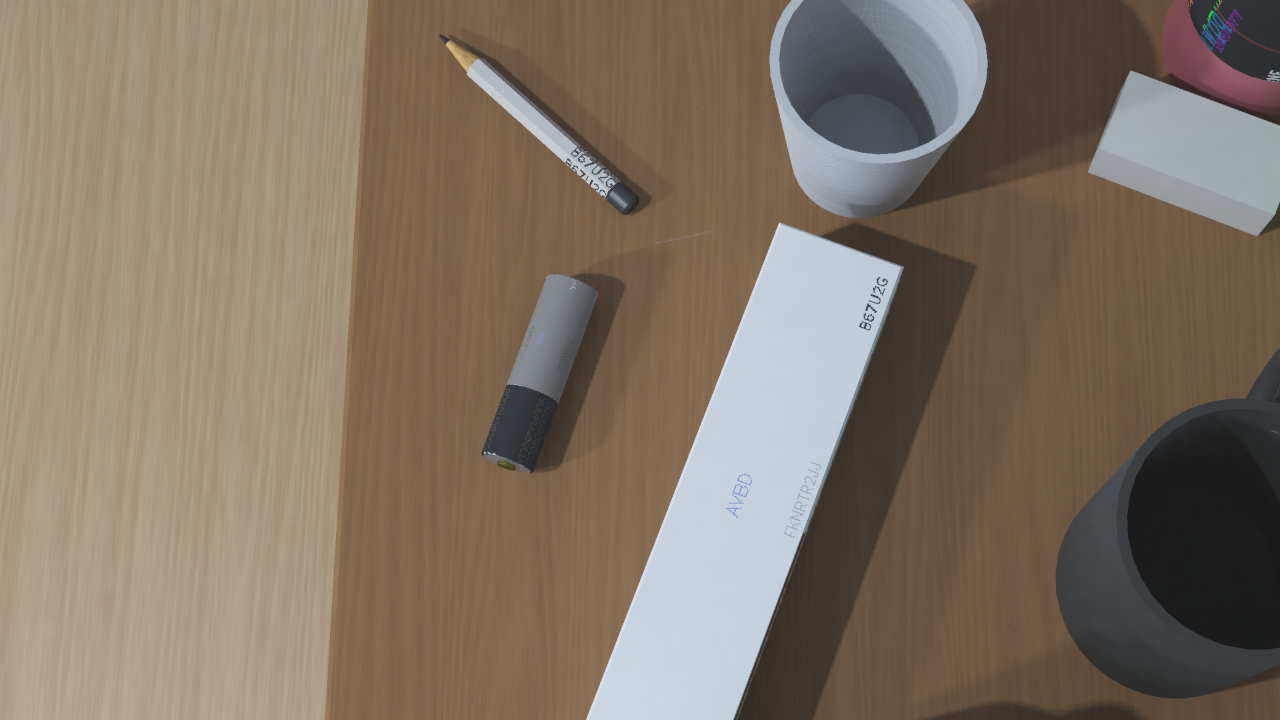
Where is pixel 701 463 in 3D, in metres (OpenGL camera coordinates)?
(0.019, -0.033, -0.671)

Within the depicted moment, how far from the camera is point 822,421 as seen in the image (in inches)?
26.50

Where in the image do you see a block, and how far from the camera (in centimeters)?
(1192, 153), 70.6 centimeters

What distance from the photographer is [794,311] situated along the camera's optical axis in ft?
2.239

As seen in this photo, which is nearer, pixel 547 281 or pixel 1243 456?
pixel 1243 456

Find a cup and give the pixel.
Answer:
(873, 95)

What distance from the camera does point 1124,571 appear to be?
593mm

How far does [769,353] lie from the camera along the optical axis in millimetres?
679

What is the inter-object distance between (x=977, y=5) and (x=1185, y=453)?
184 mm

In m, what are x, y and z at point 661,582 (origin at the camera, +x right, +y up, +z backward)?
(0.007, -0.069, -0.661)

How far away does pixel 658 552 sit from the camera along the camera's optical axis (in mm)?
664

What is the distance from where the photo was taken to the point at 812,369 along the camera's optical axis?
2.223 feet

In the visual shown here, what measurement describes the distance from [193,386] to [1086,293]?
991mm

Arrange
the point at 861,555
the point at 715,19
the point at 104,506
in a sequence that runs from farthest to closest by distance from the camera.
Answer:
the point at 104,506 → the point at 715,19 → the point at 861,555

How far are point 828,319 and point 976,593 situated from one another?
103 millimetres

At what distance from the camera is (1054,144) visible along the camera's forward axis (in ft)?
2.403

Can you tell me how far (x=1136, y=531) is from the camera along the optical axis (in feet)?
2.275

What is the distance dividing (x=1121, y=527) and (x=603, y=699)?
0.168 metres

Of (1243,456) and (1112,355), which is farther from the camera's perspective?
(1112,355)
